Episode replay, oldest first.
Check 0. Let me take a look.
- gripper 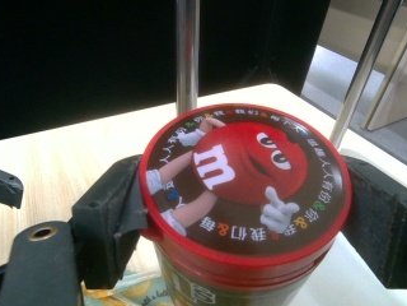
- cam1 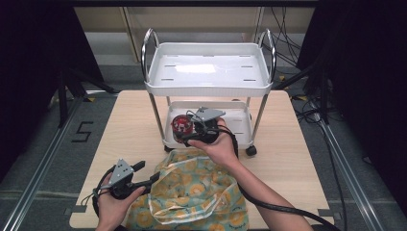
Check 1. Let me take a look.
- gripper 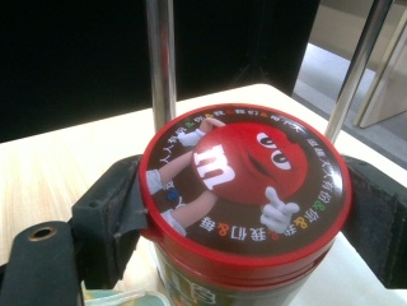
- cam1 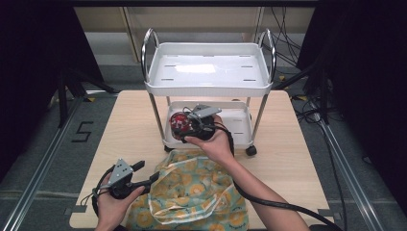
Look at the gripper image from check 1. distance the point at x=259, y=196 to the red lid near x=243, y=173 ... 9mm
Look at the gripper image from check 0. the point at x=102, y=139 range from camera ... 384mm
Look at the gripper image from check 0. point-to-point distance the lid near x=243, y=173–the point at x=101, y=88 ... 900mm
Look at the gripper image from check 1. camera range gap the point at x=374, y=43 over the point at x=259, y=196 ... 134mm
